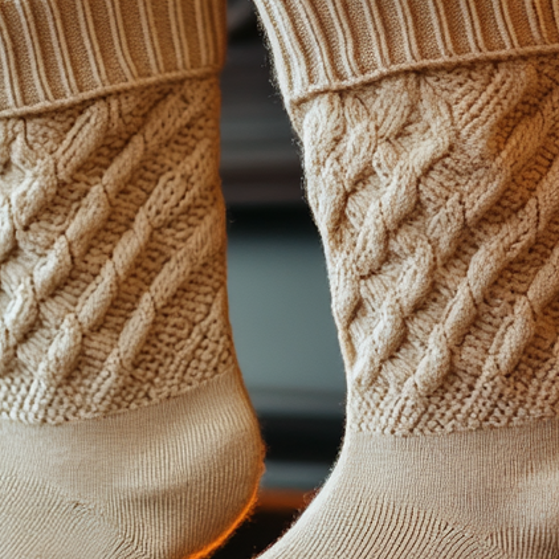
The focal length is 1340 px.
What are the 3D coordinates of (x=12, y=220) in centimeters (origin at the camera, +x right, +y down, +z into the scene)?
(-16, -3, 79)

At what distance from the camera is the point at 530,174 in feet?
2.36

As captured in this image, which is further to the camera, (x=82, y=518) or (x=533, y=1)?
(x=82, y=518)

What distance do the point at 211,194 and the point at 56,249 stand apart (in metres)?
0.10

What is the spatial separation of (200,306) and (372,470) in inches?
5.6

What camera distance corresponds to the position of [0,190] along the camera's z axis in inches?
31.2

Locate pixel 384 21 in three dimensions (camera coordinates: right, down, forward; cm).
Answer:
(6, -14, 72)

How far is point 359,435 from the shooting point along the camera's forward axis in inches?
30.7

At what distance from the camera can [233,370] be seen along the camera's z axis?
0.83 metres

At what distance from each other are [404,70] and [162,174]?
16 cm

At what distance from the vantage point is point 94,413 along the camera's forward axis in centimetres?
82

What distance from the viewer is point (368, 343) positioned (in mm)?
758

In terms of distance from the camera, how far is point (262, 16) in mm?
764

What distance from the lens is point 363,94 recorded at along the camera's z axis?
2.41 feet

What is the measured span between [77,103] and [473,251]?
0.81 ft

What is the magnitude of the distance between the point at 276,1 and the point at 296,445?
59 centimetres

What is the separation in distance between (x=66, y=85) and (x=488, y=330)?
28 centimetres

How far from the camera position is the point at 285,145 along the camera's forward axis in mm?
1177

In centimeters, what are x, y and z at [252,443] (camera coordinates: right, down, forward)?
(-2, 10, 83)
